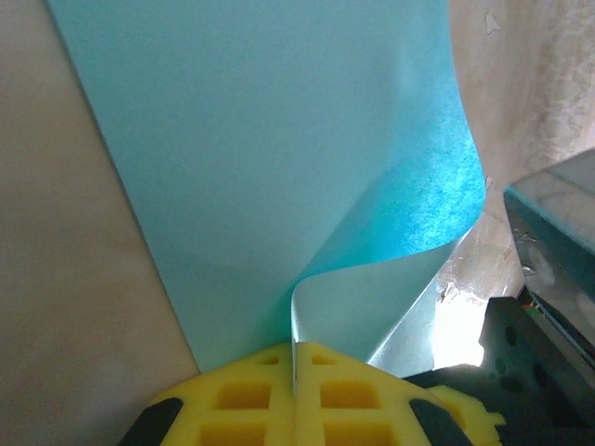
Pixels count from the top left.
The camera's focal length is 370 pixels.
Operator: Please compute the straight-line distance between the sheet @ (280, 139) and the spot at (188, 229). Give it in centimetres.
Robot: 2.6
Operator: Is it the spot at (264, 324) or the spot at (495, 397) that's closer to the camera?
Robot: spot at (264, 324)
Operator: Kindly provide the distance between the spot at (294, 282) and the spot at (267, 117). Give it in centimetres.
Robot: 3.9
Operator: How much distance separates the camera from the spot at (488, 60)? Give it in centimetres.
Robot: 13.9
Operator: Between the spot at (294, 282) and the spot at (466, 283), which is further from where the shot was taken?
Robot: spot at (466, 283)
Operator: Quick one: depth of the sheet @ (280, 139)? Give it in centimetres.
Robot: 7.3
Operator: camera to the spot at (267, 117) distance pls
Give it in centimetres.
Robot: 7.0
